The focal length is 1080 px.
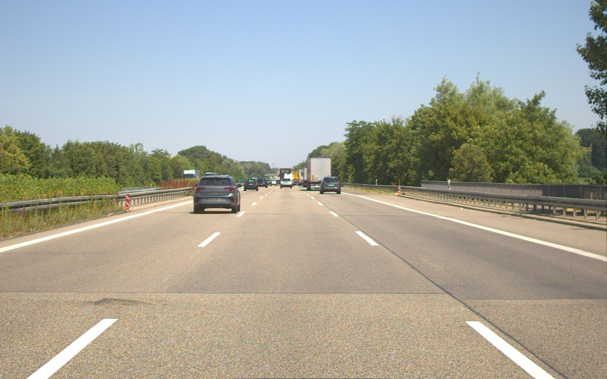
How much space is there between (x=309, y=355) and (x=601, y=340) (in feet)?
9.77

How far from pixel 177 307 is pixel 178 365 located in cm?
372

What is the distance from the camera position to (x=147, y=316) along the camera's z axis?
11.8 meters

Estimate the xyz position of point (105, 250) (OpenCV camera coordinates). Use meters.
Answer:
(-4.01, 1.32, 22.20)

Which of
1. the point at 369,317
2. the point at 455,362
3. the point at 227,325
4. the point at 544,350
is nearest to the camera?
the point at 455,362

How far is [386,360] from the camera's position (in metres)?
9.17

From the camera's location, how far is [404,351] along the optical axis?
31.7ft

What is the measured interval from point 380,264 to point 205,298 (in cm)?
585

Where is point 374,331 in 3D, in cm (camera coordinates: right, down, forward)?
(73, 145, 1086)

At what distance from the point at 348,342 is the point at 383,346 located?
1.26 ft

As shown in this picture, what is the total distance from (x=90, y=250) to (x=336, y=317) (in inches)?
445

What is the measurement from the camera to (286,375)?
835 centimetres

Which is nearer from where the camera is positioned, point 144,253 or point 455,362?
point 455,362

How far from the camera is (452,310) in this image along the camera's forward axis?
12.6 m

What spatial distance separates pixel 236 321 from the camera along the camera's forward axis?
1134 centimetres

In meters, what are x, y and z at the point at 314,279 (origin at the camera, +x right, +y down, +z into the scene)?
(0.19, 1.39, 16.04)

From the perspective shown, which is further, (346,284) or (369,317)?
(346,284)

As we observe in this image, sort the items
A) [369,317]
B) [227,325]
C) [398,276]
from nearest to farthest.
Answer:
[227,325] < [369,317] < [398,276]

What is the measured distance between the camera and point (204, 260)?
1961cm

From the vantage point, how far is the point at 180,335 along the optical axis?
1042 cm

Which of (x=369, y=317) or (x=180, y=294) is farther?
(x=180, y=294)

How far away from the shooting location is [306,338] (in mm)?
10295

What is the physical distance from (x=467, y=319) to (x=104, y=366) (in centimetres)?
461
